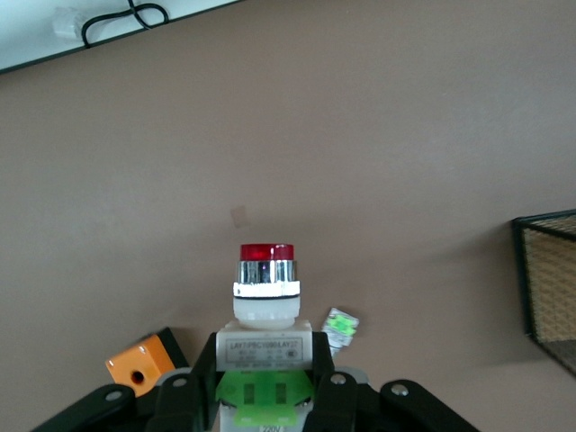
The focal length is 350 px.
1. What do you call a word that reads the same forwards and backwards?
A palindrome
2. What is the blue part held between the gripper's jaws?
It's green, not blue.
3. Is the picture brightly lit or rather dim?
Rather dim
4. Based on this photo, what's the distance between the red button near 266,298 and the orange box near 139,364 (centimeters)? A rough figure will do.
43
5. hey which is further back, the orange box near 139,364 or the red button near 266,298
orange box
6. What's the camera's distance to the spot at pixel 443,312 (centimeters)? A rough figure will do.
47
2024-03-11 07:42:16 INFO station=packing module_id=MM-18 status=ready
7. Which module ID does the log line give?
The log line gives the module ID as MM-18.
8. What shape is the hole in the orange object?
Round
